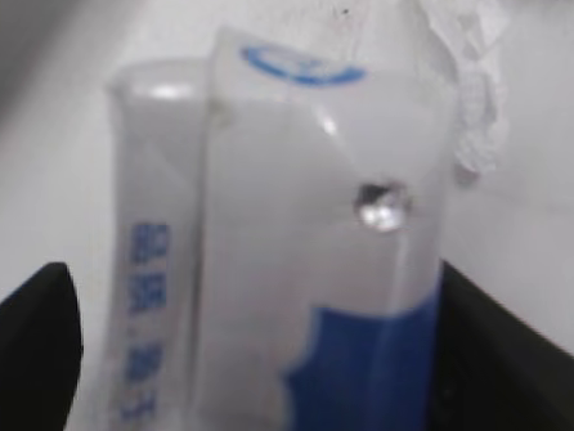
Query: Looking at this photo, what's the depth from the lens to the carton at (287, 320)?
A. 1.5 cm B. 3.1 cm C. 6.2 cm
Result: C.
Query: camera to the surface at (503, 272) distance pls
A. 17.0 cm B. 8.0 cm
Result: A.
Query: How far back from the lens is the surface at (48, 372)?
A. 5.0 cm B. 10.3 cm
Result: B.
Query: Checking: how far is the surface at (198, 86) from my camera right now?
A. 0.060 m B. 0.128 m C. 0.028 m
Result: A.
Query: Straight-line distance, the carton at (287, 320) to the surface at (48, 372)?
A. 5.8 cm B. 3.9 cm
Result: A.
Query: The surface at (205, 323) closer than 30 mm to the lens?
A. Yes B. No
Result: B.
